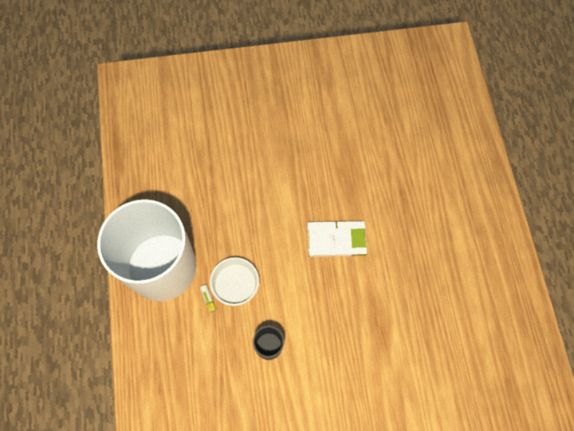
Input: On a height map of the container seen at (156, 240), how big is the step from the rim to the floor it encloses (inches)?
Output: 7.0
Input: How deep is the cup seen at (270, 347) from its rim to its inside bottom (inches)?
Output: 2.8
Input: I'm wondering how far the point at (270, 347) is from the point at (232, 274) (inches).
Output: 6.0
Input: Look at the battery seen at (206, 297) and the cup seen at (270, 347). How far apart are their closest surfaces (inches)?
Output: 3.7
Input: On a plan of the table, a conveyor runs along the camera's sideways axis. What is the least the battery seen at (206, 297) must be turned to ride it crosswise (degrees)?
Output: 27
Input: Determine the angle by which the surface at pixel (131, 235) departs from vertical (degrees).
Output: 2
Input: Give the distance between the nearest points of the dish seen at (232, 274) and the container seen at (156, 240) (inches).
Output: 1.3
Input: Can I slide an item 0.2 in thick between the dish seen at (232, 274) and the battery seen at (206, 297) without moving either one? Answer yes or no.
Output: yes
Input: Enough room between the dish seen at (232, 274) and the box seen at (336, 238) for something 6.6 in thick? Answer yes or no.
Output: no
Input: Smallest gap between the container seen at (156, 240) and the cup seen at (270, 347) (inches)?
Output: 6.2
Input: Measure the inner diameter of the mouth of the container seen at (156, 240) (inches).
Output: 5.2
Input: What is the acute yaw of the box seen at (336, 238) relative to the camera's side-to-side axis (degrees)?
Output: 1
